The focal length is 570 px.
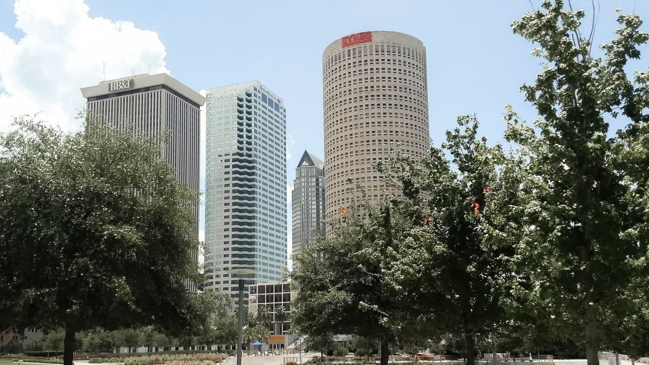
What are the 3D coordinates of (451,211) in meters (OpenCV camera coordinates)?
(3.93, 0.88, 17.58)

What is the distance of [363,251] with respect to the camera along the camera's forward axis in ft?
72.5

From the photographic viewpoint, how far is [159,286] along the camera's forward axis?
24000 mm

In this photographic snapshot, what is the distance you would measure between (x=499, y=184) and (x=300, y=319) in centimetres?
1733

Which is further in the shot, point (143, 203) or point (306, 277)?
point (306, 277)

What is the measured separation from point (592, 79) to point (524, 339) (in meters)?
8.36

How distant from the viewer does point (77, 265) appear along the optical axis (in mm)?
20547

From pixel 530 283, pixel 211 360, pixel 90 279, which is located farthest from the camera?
pixel 211 360

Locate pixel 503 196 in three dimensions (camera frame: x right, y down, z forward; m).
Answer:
(5.20, 0.39, 16.58)

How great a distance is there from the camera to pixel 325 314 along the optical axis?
96.0 feet

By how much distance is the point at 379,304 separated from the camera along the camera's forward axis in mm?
29484

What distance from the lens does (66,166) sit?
21984 millimetres

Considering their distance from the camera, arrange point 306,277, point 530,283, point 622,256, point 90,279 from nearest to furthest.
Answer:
point 622,256 < point 530,283 < point 90,279 < point 306,277

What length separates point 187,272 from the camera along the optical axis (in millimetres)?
25344

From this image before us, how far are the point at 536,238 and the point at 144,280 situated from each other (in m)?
15.5

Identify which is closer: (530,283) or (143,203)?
(530,283)

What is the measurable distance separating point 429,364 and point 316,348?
62.3ft

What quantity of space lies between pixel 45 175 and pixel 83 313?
17.4ft

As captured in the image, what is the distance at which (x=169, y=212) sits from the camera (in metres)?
23.8

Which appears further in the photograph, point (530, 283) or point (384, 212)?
point (384, 212)

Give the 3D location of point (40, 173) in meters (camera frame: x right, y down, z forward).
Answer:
(-10.44, -0.32, 21.00)

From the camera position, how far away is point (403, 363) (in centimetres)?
5209

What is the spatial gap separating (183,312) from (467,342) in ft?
40.1
